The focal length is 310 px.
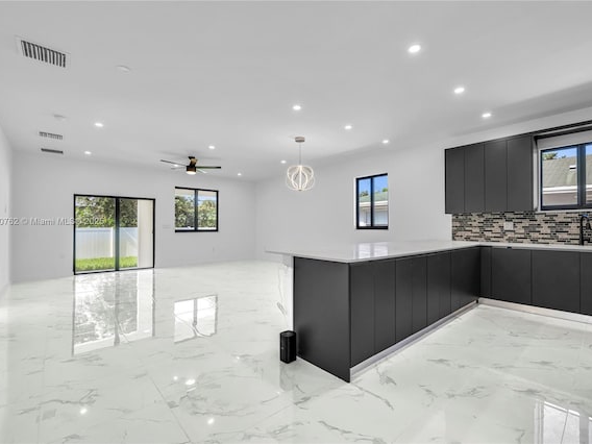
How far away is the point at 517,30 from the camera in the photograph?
247 centimetres

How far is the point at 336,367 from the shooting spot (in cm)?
245

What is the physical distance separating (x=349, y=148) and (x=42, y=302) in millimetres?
5984

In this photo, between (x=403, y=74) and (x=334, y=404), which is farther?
(x=403, y=74)

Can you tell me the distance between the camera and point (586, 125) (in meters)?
3.98

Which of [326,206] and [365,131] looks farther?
[326,206]

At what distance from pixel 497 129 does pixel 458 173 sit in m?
0.89

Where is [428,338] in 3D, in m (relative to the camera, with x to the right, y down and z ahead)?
(1.42, 1.24, 3.24)

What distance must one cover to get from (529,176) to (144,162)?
7.99m

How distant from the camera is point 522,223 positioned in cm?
465

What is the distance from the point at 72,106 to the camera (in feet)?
13.8

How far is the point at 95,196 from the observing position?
26.2 feet

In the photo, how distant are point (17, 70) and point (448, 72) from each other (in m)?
4.46

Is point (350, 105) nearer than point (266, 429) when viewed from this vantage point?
No

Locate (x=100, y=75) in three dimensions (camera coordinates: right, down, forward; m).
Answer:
(-2.07, -1.56, 3.32)

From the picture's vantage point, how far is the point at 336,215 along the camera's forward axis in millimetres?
7821

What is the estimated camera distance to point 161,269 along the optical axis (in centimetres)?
861

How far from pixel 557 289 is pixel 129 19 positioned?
5.44 m

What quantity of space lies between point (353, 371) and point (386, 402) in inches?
16.1

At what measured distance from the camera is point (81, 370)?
8.55 feet

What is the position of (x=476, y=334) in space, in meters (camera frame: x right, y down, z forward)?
(2.01, 1.25, 3.35)

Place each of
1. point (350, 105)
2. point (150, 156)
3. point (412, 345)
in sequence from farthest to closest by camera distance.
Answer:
1. point (150, 156)
2. point (350, 105)
3. point (412, 345)

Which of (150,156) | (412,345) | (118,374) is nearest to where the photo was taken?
(118,374)
